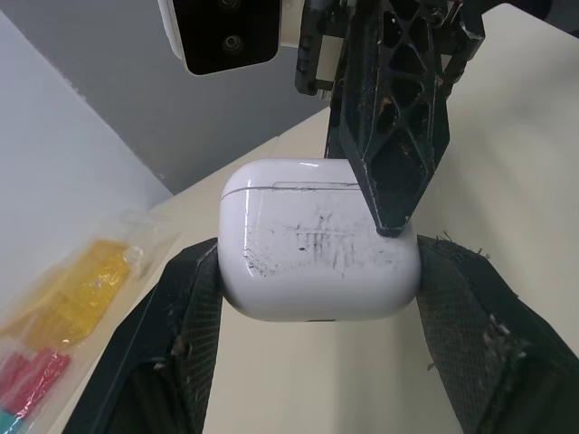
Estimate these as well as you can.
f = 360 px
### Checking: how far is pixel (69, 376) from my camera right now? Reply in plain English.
The distance from the camera to pixel (69, 376) comes out to 0.37 metres.

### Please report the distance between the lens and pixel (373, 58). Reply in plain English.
The distance from the camera to pixel (373, 58) is 0.10 metres.

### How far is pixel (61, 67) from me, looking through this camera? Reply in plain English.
The distance between the lens and pixel (61, 67) is 0.73 metres.

